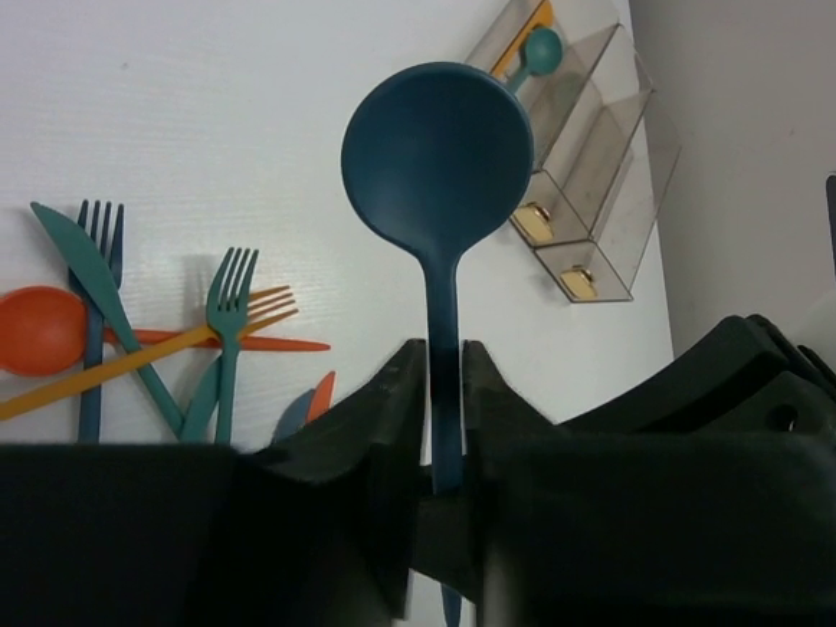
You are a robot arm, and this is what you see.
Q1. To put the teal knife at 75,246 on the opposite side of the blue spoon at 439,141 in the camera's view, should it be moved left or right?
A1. right

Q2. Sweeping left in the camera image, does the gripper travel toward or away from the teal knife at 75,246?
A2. toward

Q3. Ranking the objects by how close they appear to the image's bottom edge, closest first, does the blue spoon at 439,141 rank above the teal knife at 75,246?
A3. no

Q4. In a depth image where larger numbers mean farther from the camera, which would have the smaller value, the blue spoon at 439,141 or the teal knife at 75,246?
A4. the blue spoon

